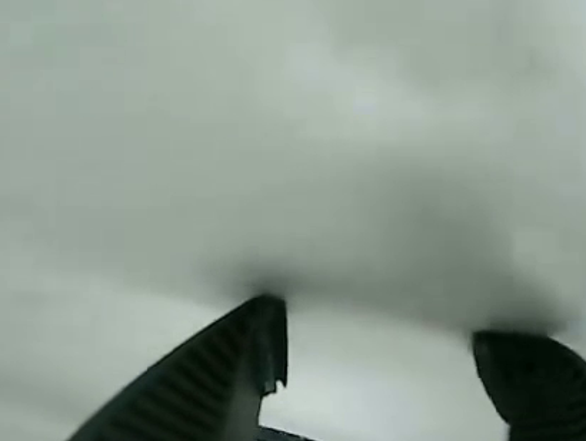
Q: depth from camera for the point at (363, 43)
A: 69 mm.
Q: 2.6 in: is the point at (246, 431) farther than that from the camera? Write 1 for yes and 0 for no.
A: 1
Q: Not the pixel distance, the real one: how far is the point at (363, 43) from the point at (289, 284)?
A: 63 mm.
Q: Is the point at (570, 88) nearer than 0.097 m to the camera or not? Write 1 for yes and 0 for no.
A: 1
